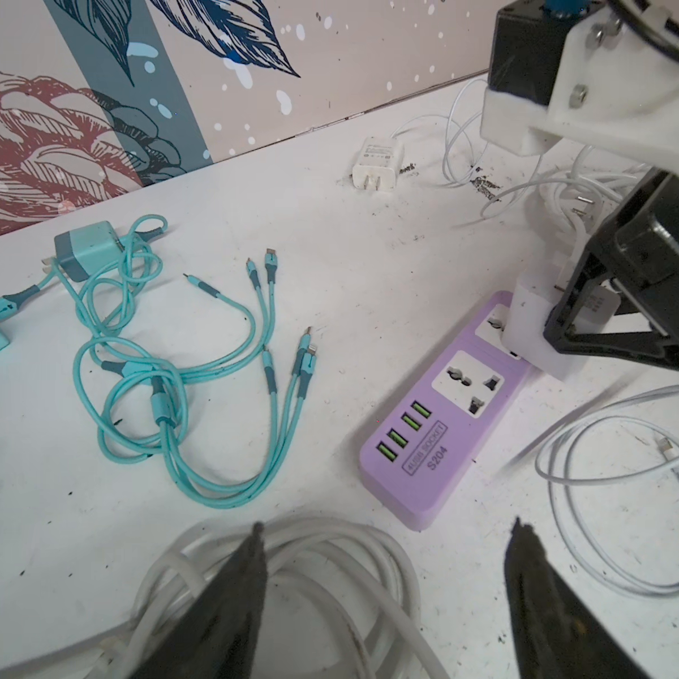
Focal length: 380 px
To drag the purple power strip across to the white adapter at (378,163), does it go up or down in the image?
Up.

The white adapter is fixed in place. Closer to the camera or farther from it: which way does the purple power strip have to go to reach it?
Farther.

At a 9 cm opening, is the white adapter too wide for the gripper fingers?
No.

